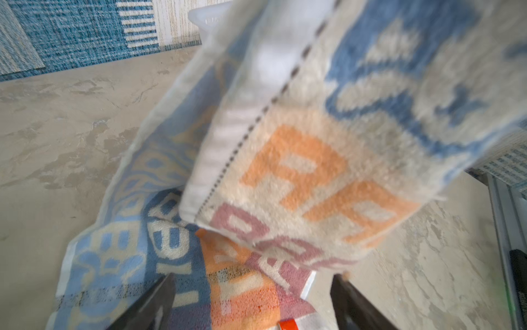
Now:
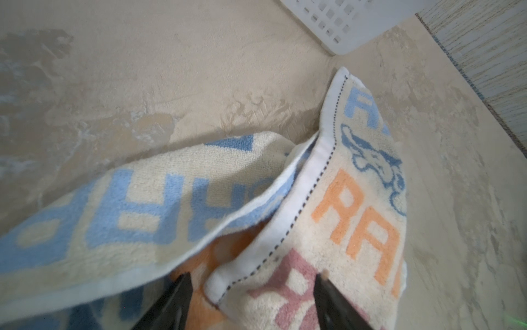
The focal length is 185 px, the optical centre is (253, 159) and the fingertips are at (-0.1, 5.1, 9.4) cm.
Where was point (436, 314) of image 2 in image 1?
[377, 272]
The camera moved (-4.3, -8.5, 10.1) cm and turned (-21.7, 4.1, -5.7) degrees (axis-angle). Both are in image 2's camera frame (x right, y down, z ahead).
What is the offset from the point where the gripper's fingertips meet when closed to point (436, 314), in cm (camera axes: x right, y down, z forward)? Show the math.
In image 1: (377, 272)
Lens distortion: small
Without the rotation = (377, 272) rotated by (21.7, -4.1, 5.7) degrees = (337, 197)
Shift in y = 197 - 314 = -117 px
Pixels from centre = 197 - 159 = 38 px
Depth = (focal length × move down - pixels from centre × move ahead) / shift = (185 × (-8.5) - 38 × 10.1) / (-117) = (-1572.5 - 383.8) / (-117) = -1956.3 / (-117) = 16.7 cm
Right of the camera ≈ 16.6 cm
Down from the camera ≈ 13.1 cm
From the fingertips = (right, down, depth) - fingertips = (16.6, 13.1, 16.7) - (-0.1, 5.1, 9.4) = (16.7, 8.0, 7.3) cm
Between the fingers? no
